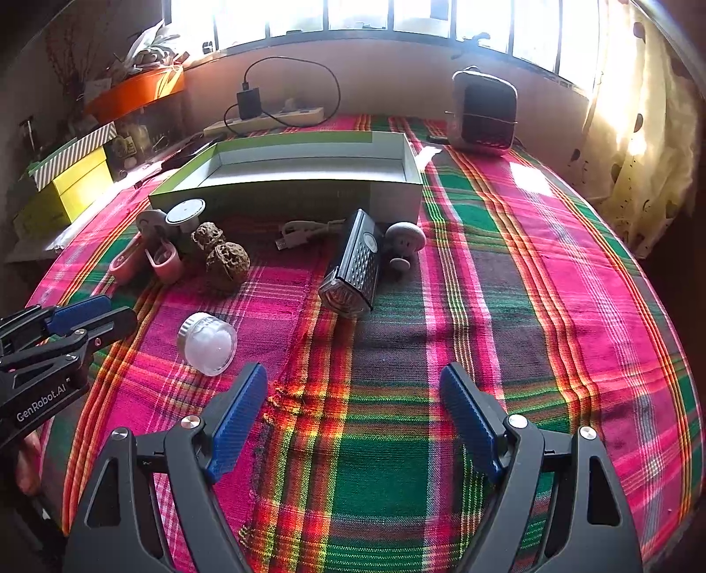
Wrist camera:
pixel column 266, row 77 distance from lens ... 0.457 m
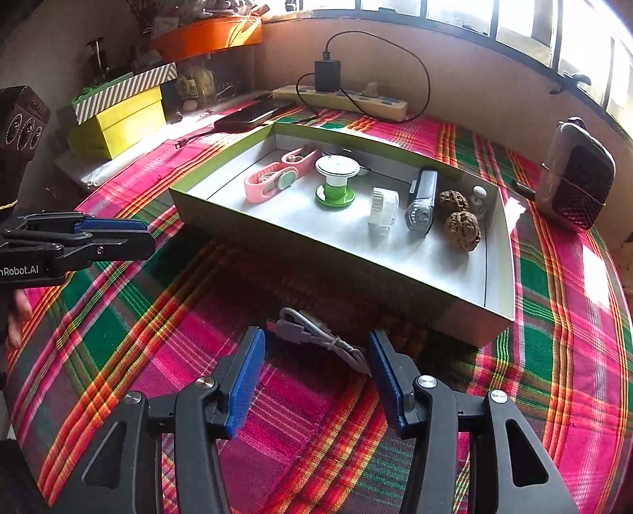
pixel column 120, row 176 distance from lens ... 0.268 m
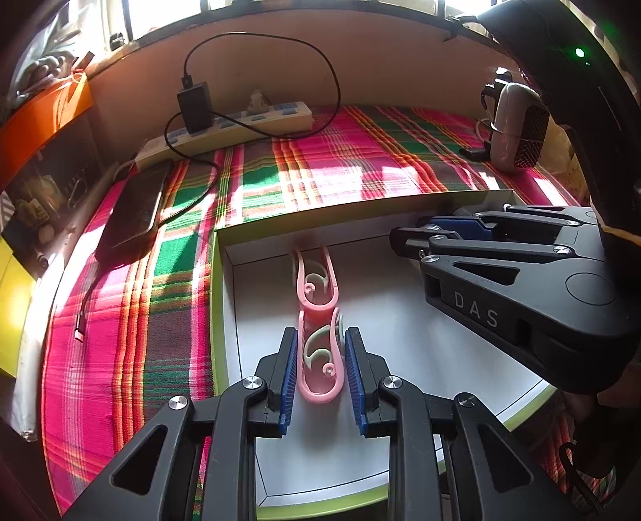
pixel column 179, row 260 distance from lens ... 0.166 m
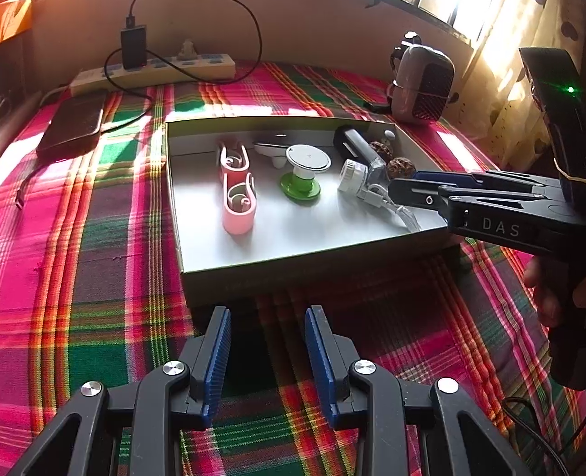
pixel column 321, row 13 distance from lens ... 0.420 m
